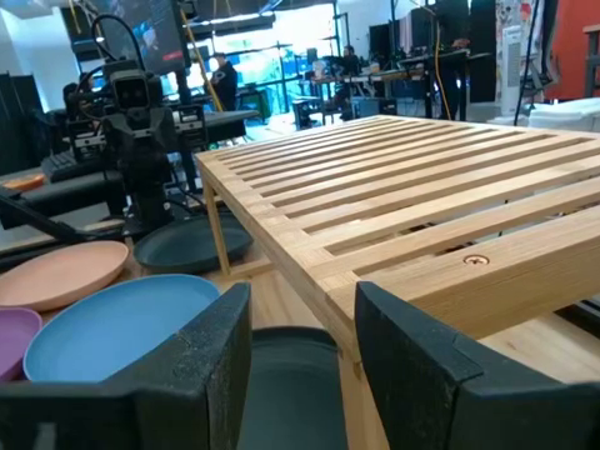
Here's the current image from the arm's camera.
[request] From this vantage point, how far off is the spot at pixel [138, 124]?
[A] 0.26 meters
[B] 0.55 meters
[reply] [B]
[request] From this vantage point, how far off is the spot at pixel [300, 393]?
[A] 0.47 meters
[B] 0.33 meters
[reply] [B]
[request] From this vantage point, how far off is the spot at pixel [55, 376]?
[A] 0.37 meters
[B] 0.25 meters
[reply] [A]
